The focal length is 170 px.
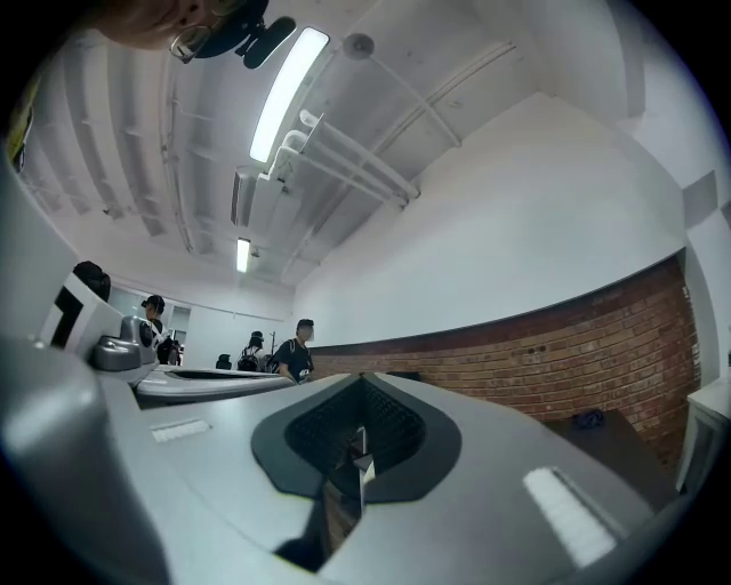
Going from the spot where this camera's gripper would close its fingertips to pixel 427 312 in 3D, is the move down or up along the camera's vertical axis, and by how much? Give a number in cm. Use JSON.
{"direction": "down", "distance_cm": 12.8}

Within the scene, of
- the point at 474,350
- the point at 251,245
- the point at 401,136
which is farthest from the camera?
the point at 251,245

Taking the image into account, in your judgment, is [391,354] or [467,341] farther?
[391,354]

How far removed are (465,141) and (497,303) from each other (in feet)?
5.238

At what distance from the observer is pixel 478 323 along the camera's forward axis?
3.310 ft

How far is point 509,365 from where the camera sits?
2.842ft

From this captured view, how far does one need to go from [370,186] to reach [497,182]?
1.202m

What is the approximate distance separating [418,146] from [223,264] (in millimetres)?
4900

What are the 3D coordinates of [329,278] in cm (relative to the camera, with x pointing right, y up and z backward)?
(-63.0, 20.8, -298.0)

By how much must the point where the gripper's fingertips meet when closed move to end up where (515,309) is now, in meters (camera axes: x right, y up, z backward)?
(0.900, -0.060, -0.728)

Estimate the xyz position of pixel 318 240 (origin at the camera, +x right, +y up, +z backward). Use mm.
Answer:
(-819, 858, -2868)

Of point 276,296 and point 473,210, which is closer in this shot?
point 473,210

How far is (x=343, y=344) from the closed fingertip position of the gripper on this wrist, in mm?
2240

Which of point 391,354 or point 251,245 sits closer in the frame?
point 391,354

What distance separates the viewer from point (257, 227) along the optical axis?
1.961m

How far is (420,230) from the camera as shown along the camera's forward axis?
155.6 cm

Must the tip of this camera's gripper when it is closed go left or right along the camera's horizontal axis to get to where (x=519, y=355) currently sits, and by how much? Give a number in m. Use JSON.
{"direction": "right", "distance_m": 0.975}

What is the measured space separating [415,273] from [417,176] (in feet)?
3.852

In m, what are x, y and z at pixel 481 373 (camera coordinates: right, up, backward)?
(0.803, -0.576, -0.998)

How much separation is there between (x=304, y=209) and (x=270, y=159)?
1004mm

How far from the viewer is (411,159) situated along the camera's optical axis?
156.5cm

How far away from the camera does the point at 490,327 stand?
3.370ft

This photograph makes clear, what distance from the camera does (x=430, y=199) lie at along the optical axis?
4.996 ft

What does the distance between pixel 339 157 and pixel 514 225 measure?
1461mm

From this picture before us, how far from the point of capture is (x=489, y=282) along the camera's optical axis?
99.3 centimetres

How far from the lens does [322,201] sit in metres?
2.251

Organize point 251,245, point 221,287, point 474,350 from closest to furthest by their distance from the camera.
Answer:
1. point 474,350
2. point 251,245
3. point 221,287
